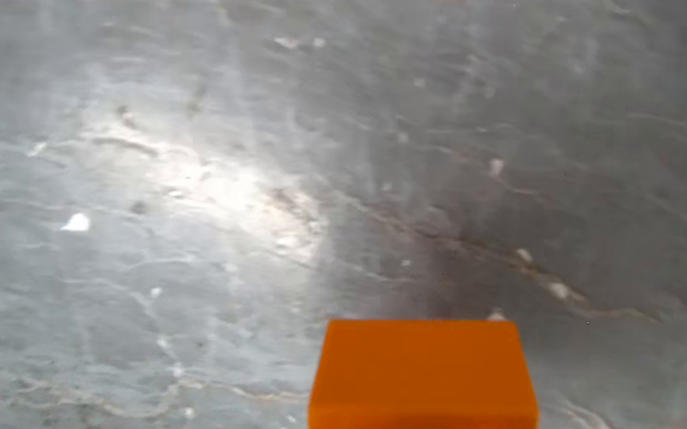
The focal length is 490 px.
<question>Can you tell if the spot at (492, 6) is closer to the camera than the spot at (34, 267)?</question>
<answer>Yes.</answer>
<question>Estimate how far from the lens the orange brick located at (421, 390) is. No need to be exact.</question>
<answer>It's 72 millimeters away.</answer>
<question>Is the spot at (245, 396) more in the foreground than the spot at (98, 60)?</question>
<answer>No.</answer>
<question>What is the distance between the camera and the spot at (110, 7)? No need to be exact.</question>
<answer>105 millimeters, roughly.</answer>
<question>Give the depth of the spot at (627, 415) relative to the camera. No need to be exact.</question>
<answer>116 millimeters from the camera.</answer>
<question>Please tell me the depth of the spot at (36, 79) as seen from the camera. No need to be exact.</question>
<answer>Looks like 113 millimeters.</answer>
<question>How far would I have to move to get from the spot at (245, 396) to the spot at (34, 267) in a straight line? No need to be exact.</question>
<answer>roughly 56 millimeters</answer>
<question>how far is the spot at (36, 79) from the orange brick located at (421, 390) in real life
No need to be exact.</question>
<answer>It's about 98 millimeters.</answer>
